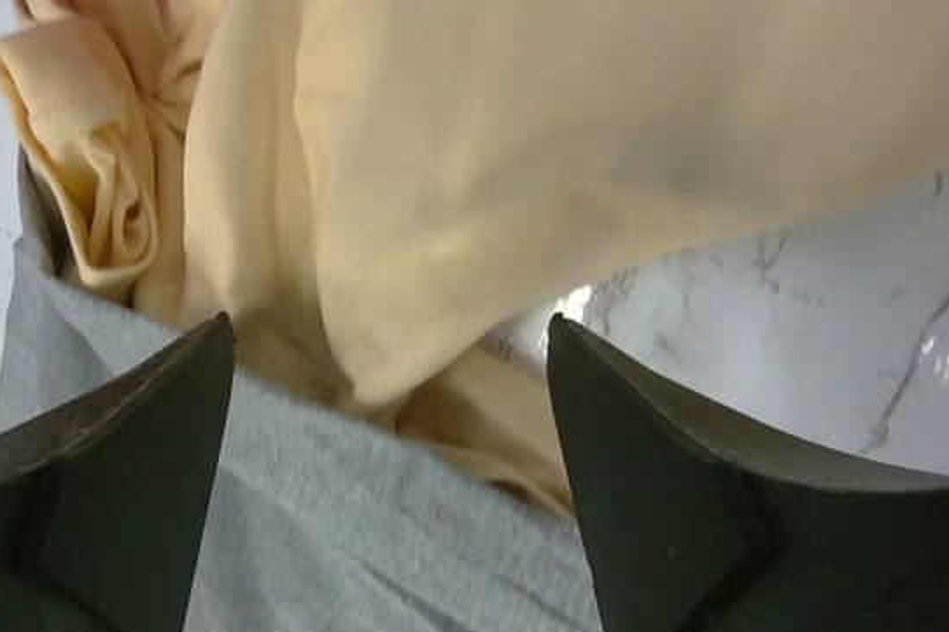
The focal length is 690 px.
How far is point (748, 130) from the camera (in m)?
0.141
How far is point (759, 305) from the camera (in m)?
0.175
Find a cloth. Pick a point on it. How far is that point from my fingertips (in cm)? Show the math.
Where the fingertips would meet: pixel (388, 335), depth ≈ 14.9 cm
Cloth: pixel (496, 62), depth ≈ 16.0 cm
Ahead = object depth − fingertip depth = 16.0 − 14.9 = 1.1 cm
Right of the fingertips ≈ 2.5 cm
Down from the fingertips ≈ -6.2 cm
Straight-line distance = √(ahead² + right² + down²) = √(1.1² + 2.5² + (-6.2)²) = 6.8 cm
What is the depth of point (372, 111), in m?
0.180
